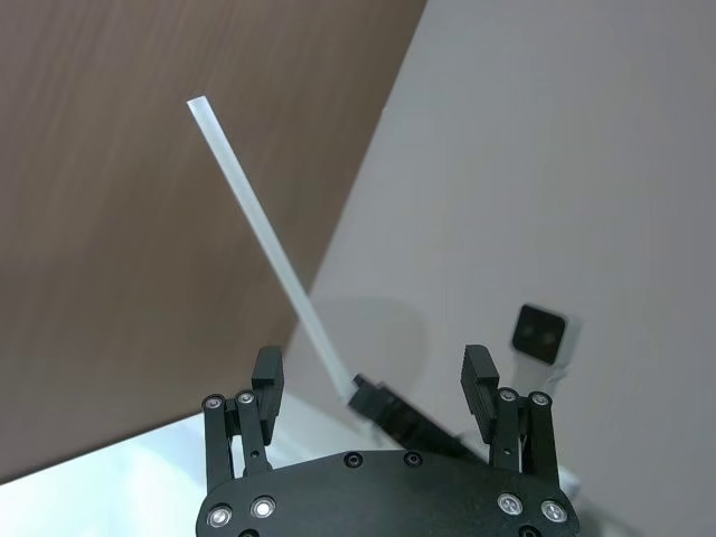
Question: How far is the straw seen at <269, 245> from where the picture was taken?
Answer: 19.7 centimetres

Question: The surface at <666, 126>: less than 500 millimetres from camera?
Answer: no

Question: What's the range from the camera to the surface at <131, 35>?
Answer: 35.4 centimetres

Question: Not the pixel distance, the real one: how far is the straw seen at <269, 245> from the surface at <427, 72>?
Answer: 71.7 centimetres

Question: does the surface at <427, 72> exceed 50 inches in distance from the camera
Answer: no

